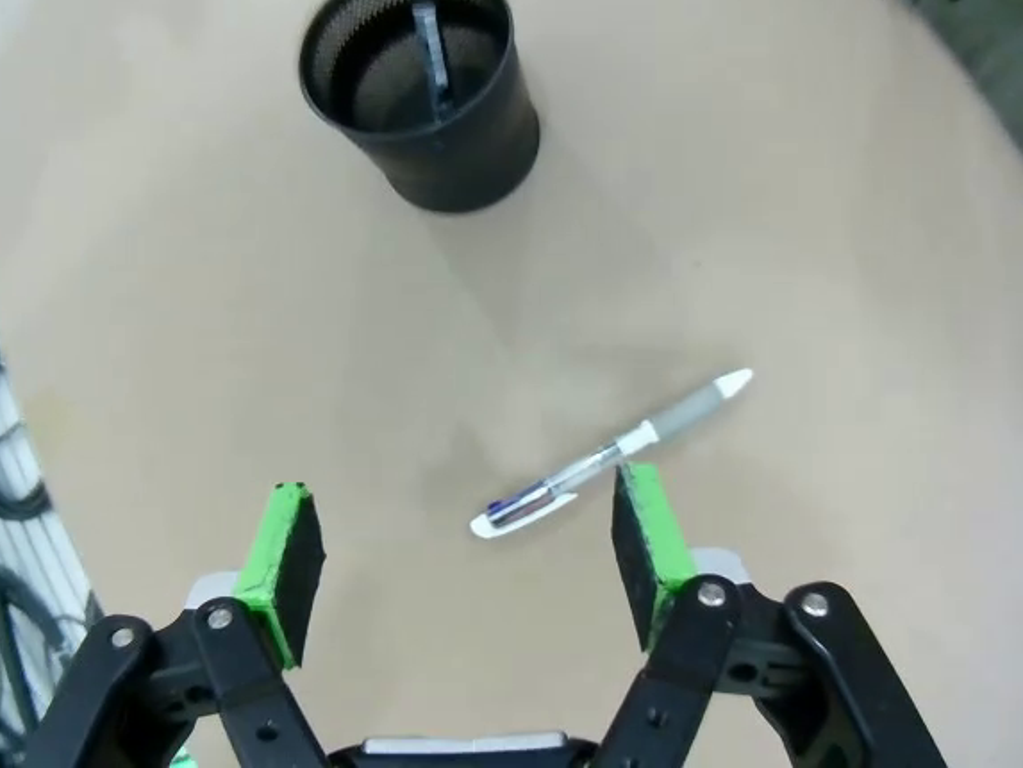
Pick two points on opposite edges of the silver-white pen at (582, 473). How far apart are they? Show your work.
True size ≈ 14.2 cm
Edge pixels: (476, 533), (749, 381)
Size in pixels = √((749 − 476)² + (533 − 381)²) = 312 px
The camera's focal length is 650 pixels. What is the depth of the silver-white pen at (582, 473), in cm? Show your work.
Distance = focal length × true size ÷ size in pixels = 650 × 14.2 ÷ 312 = 29.6 cm
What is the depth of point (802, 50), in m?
0.27
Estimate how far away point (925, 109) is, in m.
0.26
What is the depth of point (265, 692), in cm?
7.9
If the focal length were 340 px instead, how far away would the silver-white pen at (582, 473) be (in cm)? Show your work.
Distance = focal length × true size ÷ size in pixels = 340 × 14.2 ÷ 312 = 15.5 cm
